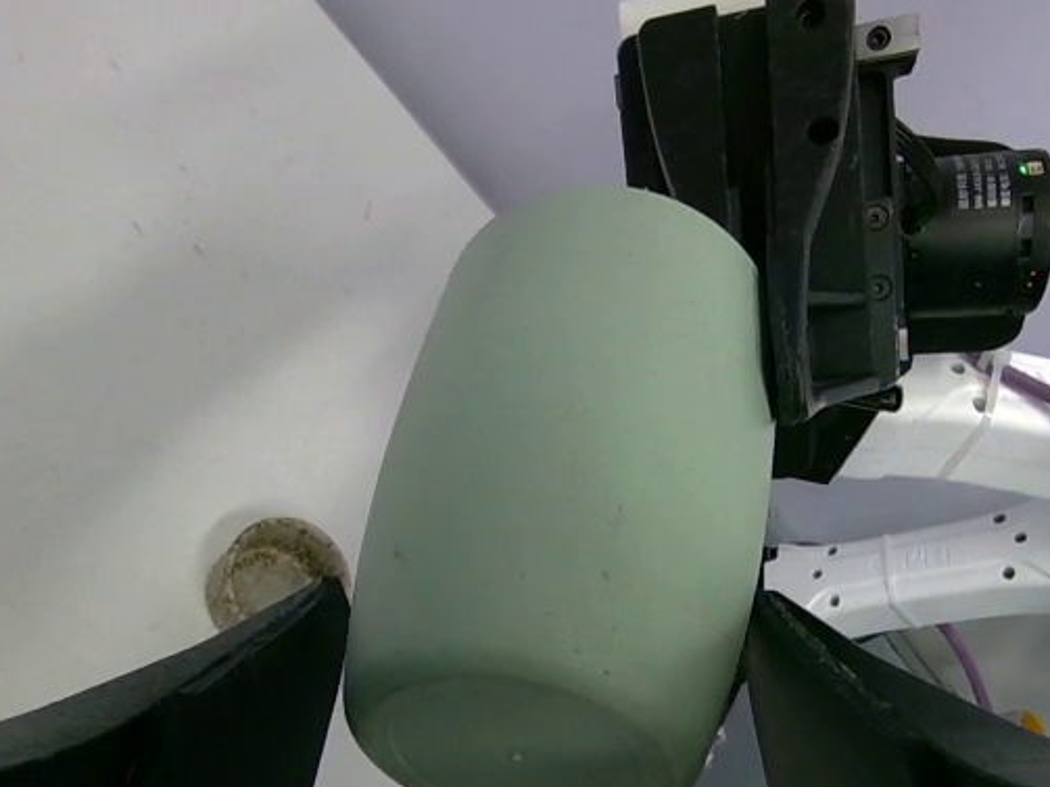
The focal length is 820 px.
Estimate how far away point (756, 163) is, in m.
0.19
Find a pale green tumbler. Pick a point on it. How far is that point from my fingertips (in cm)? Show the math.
Where the fingertips would meet: at (542, 603), depth ≈ 14.9 cm
Pale green tumbler: at (558, 575), depth ≈ 11.1 cm
Ahead = object depth - fingertip depth = 11.1 - 14.9 = -3.8 cm
Right of the fingertips ≈ 0.4 cm
Down from the fingertips ≈ -0.8 cm
Total distance = √(ahead² + right² + down²) = √((-3.8)² + 0.4² + (-0.8)²) = 3.9 cm
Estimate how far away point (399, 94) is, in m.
0.73
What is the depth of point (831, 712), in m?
0.10
